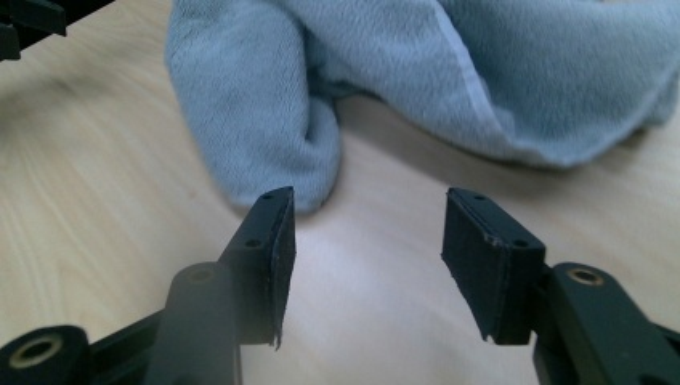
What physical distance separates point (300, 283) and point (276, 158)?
0.066 m

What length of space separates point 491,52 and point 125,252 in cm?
22.9

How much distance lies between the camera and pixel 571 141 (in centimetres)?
15.9

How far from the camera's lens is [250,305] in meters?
0.074

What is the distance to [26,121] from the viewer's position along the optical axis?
31.9 centimetres

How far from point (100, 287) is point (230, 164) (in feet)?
0.317

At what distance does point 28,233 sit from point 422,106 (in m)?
0.259

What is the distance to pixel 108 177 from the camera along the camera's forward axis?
244 millimetres

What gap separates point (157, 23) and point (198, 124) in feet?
0.871

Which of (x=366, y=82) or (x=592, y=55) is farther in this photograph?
(x=366, y=82)

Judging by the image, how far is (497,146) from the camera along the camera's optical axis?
159 mm

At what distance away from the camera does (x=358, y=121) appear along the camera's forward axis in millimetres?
227

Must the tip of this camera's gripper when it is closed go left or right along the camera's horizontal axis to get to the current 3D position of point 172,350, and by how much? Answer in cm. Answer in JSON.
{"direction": "left", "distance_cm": 3.3}

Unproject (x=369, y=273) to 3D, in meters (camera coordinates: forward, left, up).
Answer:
(0.162, -0.014, -0.038)

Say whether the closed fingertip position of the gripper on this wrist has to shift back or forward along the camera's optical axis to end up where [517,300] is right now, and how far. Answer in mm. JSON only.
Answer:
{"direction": "back", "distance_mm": 42}

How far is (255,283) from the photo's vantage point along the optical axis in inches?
2.85

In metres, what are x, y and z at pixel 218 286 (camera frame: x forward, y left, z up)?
(0.064, 0.022, -0.017)

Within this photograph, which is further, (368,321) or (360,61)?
(360,61)

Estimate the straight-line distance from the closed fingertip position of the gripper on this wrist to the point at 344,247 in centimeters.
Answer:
6.5

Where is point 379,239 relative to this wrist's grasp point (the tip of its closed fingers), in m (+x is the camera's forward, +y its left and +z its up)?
(0.059, -0.011, -0.017)

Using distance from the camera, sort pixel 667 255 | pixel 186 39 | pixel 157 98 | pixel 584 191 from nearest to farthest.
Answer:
pixel 667 255, pixel 584 191, pixel 186 39, pixel 157 98

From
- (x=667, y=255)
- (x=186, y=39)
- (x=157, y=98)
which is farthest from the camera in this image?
(x=157, y=98)

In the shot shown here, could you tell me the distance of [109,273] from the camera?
0.192 meters

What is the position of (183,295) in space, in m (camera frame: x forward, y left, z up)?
(0.062, 0.028, -0.018)

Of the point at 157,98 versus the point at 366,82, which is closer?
the point at 366,82

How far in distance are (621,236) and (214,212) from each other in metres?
0.203

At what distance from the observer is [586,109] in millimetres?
155
